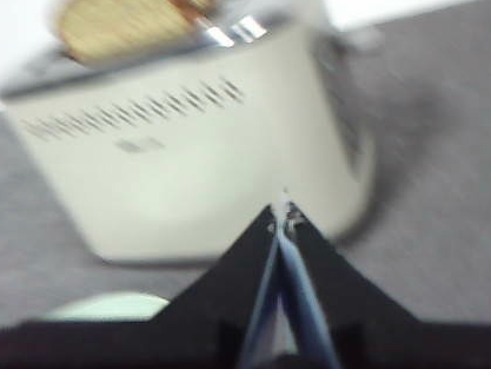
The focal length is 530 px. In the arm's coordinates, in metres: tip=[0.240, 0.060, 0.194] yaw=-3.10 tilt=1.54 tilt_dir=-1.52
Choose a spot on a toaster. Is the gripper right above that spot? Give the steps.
Toaster: pixel (190, 158)
Spot straight below the gripper: below the picture
Gap right in the picture ≈ -0.084 m
Gap up in the picture ≈ 0.207 m
Picture right, in the arm's axes = (cos(yaw), sin(yaw)) = (cos(-3.10), sin(-3.10)) = (-0.999, -0.042)
Picture up, in the arm's axes = (-sin(yaw), cos(yaw)) = (0.042, -0.999)
Move = gap right · picture right + gap up · picture up = -0.084 · (-0.999, -0.042) + 0.207 · (0.042, -0.999) = (0.093, -0.203) m
Target = tip + move = (0.240, 0.060) + (0.093, -0.203) = (0.333, -0.143) m
Length of the move = √(0.093² + (-0.203)²) = 0.223 m
Lined up (within 0.02 m)? 0.223 ≥ 0.02, so no
